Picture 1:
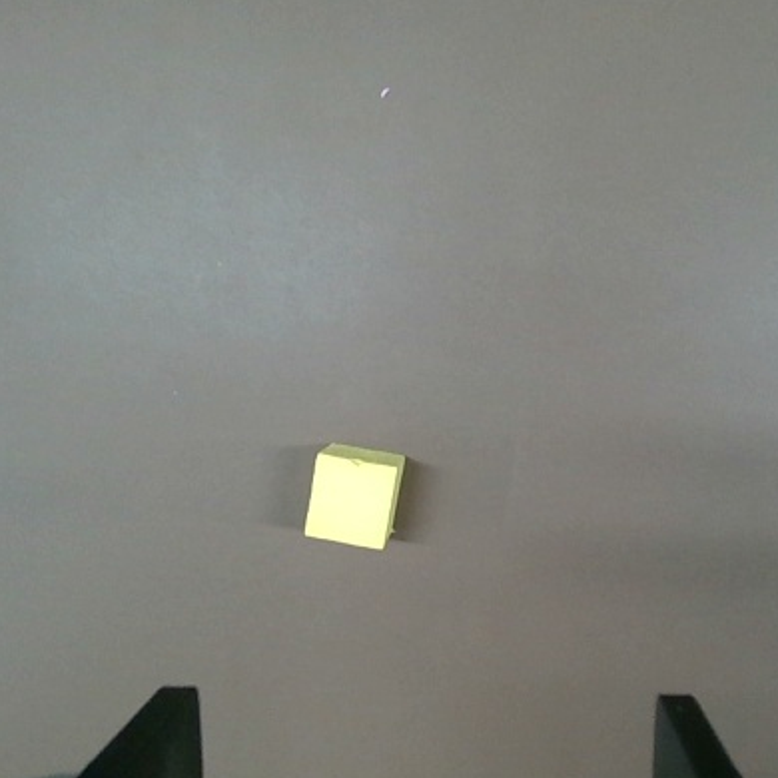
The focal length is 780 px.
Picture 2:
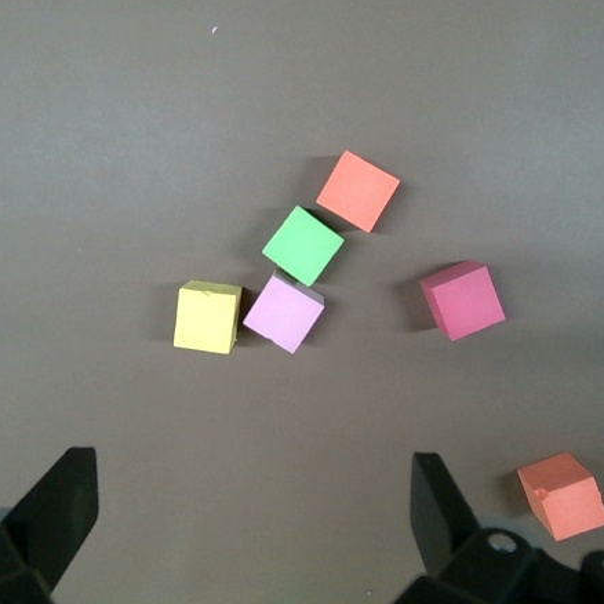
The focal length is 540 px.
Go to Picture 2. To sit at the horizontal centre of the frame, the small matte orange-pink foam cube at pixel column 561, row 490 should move left.
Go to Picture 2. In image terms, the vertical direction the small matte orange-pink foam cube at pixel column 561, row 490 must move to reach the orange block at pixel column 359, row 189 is up.
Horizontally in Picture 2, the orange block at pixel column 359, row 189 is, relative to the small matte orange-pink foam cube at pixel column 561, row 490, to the left.
